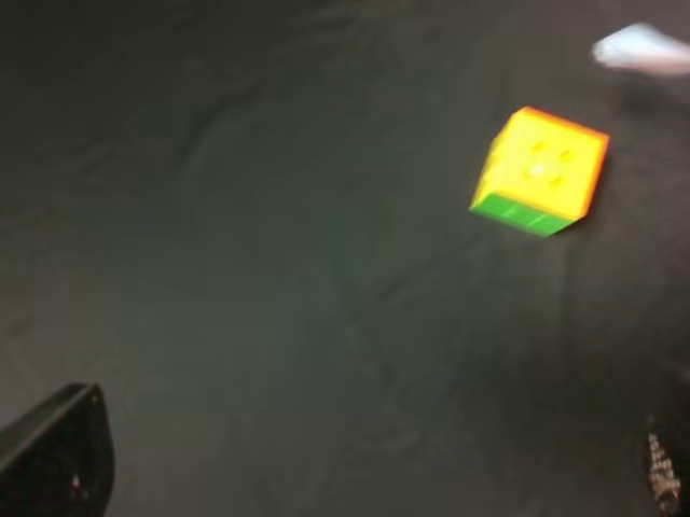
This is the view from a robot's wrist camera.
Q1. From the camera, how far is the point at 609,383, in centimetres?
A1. I'd estimate 44.6cm.

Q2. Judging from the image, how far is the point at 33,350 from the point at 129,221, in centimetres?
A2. About 10.4cm, straight-line.

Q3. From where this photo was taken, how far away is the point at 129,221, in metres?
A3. About 0.454m.

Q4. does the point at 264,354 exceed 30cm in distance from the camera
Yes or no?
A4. yes

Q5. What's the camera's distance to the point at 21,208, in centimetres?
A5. It's about 45.2cm away.

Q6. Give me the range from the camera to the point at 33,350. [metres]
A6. The point at 33,350 sits about 0.434m away.

